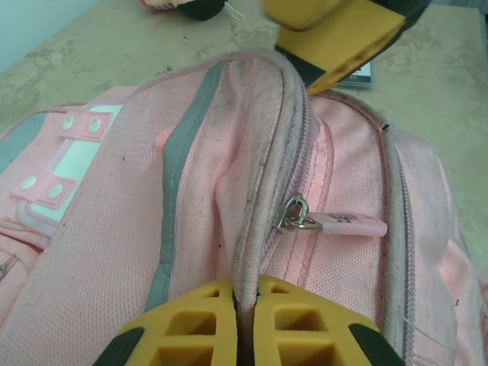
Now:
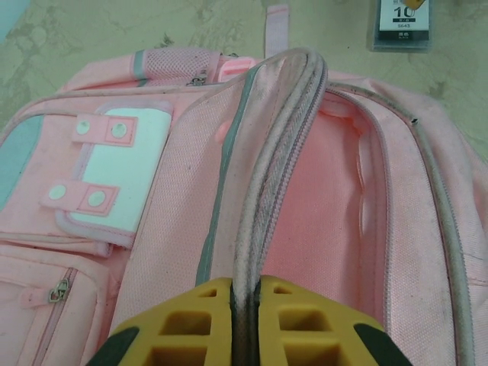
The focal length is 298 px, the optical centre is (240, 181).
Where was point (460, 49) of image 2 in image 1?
[393, 91]
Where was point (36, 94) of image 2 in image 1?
[45, 98]
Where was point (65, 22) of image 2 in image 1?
[82, 51]
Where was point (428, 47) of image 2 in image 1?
[370, 87]
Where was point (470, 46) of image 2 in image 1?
[399, 89]
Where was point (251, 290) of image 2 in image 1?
on the gripper
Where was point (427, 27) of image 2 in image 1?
[369, 75]
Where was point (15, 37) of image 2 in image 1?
[33, 57]
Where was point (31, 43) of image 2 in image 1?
[48, 62]
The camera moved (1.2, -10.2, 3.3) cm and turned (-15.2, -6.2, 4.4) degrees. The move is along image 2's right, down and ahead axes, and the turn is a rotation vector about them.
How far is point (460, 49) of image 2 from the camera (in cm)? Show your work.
In image 1: (393, 91)
Lens distortion: small
Corrected for the turn = (393, 91) rotated by (15.2, 6.2, -4.4) degrees = (450, -32)
Parallax in y = -32 - 49 = -81 px
Pixels from centre = -32 - 181 = -213 px
Depth = (focal length · move down - pixels from centre · move ahead) / parallax = (298 · (-10.2) - (-213) · 3.3) / (-81) = (-3039.6 - (-702.9)) / (-81) = -2336.7 / (-81) = 28.8 cm
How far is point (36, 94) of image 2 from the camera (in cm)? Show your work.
In image 1: (45, 98)
Lens distortion: small
Corrected for the turn = (45, 98) rotated by (15.2, 6.2, -4.4) degrees = (62, 28)
Parallax in y = 28 - 94 = -66 px
Pixels from centre = 28 - 181 = -153 px
Depth = (focal length · move down - pixels from centre · move ahead) / parallax = (298 · (-10.2) - (-153) · 3.3) / (-66) = (-3039.6 - (-504.9)) / (-66) = -2534.7 / (-66) = 38.4 cm
